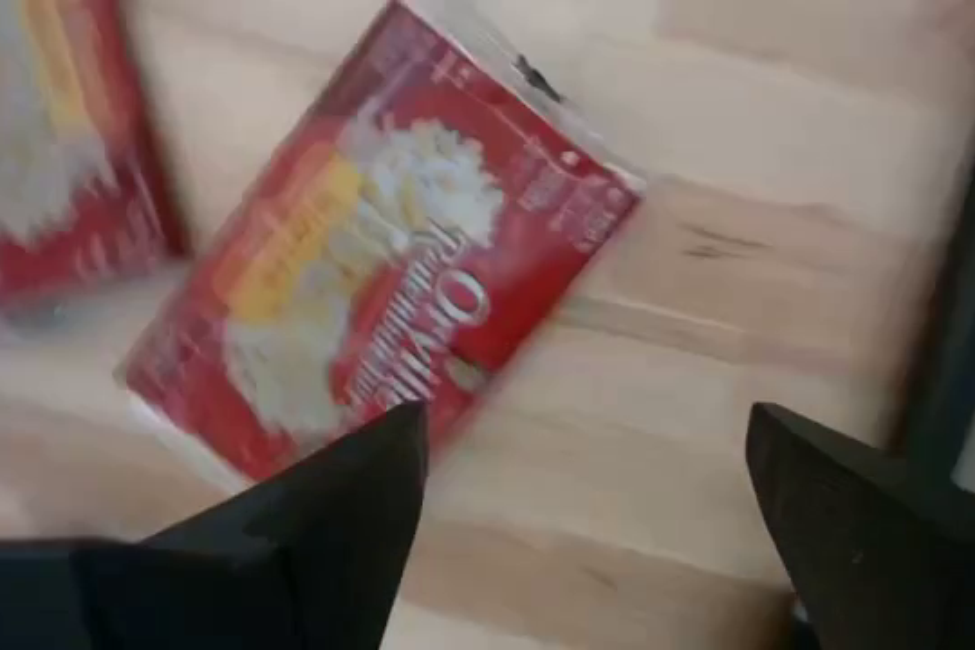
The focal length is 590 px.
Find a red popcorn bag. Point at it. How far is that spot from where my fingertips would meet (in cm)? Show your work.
Where the fingertips would meet: at (590, 427), depth ≈ 10.9 cm
Red popcorn bag: at (441, 199), depth ≈ 16.8 cm
Ahead = object depth - fingertip depth = 16.8 - 10.9 = 5.9 cm
Right of the fingertips ≈ -3.7 cm
Down from the fingertips ≈ -5.5 cm
Distance = √(ahead² + right² + down²) = √(5.9² + (-3.7)² + (-5.5)²) = 8.9 cm
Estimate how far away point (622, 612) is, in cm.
16.4
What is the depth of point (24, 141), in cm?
17.7
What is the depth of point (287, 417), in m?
0.173
